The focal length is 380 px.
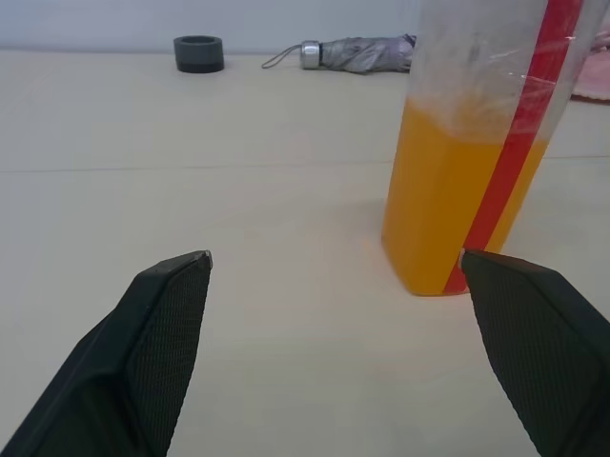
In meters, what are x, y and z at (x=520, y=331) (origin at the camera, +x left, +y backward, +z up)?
(-0.044, -0.076, -0.020)

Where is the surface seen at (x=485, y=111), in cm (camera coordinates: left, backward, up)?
(-6.4, -13.2, 4.2)

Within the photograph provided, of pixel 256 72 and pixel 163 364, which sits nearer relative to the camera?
pixel 163 364

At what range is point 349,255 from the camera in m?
0.200

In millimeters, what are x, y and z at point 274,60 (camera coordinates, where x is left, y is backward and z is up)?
(46, -558, 255)

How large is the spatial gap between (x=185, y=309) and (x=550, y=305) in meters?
0.072

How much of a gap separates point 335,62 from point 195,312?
49.3cm

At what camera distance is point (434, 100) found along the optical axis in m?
0.148

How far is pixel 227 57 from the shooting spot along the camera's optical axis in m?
0.560

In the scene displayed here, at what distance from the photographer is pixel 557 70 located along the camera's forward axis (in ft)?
0.402

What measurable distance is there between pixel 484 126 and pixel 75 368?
0.457 feet

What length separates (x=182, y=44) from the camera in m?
0.475

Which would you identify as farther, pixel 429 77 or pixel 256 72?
pixel 256 72

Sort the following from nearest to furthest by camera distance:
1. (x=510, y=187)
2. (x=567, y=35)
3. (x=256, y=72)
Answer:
(x=567, y=35), (x=510, y=187), (x=256, y=72)

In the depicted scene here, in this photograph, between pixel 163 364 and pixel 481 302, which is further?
pixel 481 302

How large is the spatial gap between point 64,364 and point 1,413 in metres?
0.087

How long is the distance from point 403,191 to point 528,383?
0.115m

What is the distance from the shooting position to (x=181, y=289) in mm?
81

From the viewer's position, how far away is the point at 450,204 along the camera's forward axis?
15.1cm

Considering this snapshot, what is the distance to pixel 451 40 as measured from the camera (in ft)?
0.445

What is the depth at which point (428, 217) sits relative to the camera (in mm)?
157

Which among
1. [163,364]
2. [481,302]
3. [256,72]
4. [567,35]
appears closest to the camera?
[163,364]

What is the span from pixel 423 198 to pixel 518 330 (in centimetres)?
8.9
